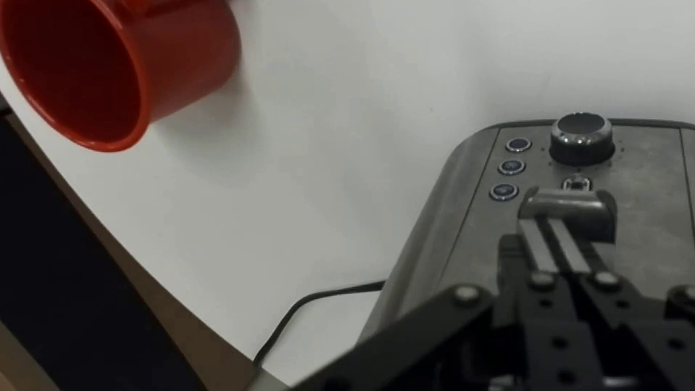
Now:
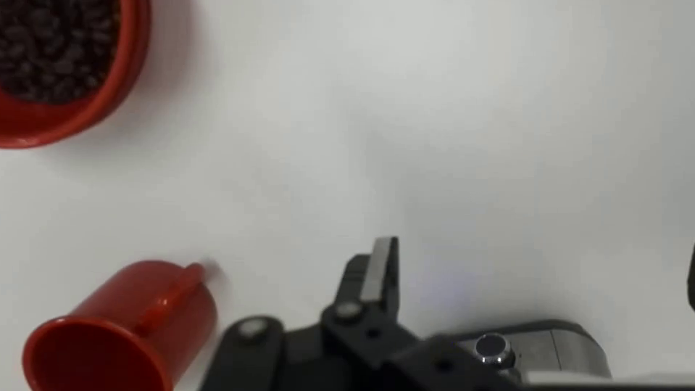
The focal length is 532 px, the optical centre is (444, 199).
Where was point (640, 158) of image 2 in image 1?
out of view
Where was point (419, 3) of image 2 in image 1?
out of view
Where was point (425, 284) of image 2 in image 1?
[505, 40]
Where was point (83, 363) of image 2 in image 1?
[76, 61]
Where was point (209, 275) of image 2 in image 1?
out of view
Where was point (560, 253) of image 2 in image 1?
out of view
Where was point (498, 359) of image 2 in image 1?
[585, 140]
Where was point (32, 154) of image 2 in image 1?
out of view
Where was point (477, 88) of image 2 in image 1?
out of view
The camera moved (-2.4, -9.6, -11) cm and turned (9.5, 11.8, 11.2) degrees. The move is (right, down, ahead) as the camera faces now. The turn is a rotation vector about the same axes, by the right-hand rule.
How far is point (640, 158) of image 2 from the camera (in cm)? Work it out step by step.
Same point in image 1: out of view, so can't triangulate
Depth ≈ 34.3 cm
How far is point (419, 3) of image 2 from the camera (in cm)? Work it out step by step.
Same point in image 1: out of view, so can't triangulate
Depth ≈ 31.3 cm
